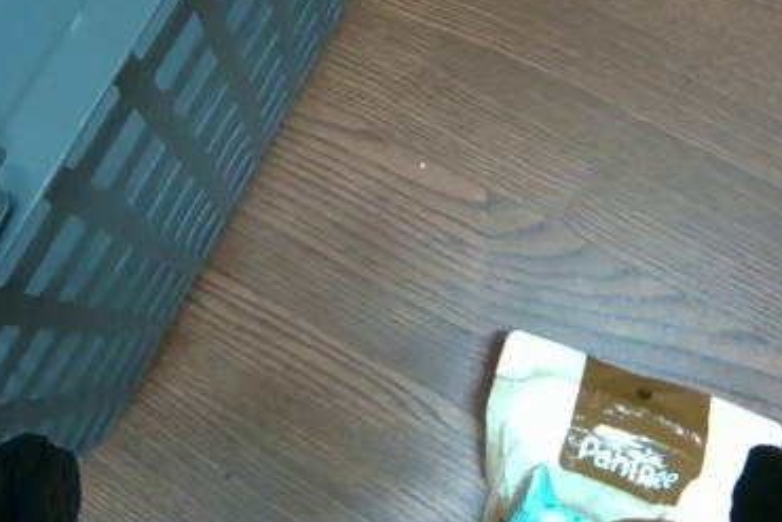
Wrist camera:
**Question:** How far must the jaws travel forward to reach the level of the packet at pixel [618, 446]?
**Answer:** Around 0.196 m to go.

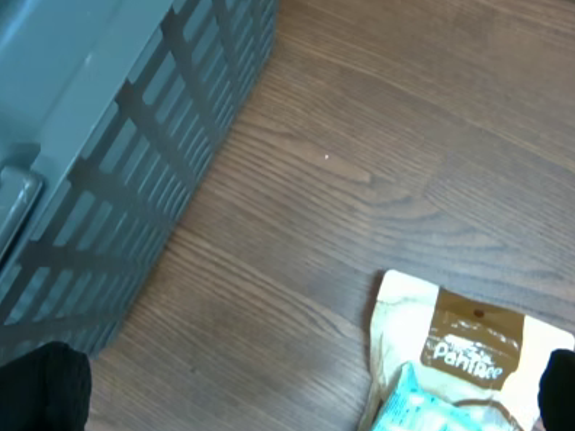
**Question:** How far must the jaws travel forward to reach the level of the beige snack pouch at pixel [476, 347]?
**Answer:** Around 0.201 m to go.

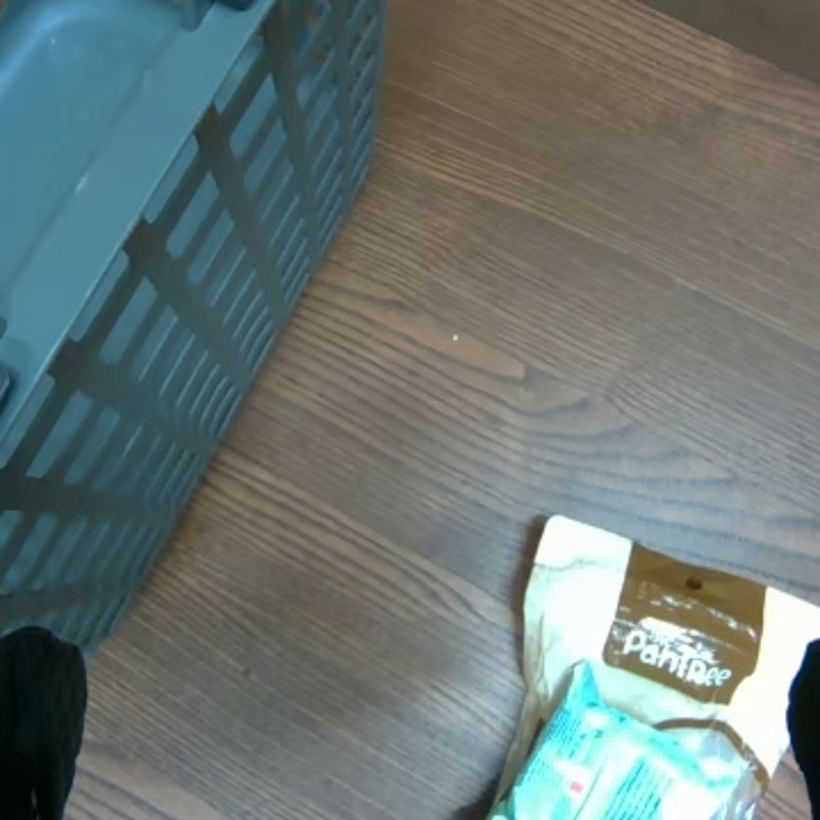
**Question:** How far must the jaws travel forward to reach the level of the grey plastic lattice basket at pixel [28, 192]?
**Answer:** Around 0.360 m to go.

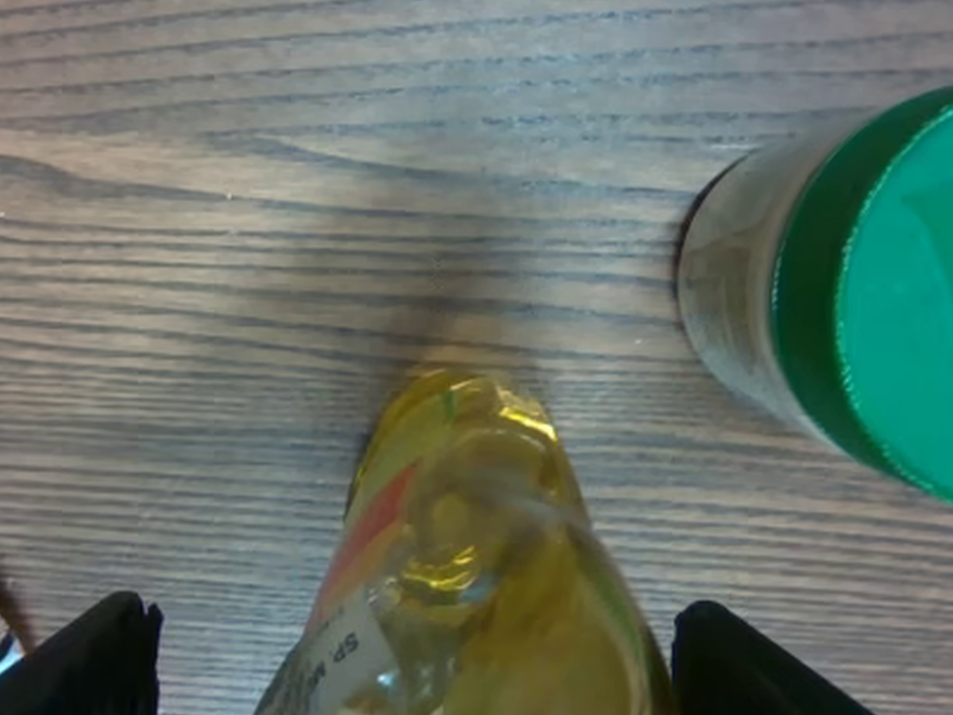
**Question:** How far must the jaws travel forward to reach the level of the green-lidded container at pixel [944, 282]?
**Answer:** Around 0.032 m to go.

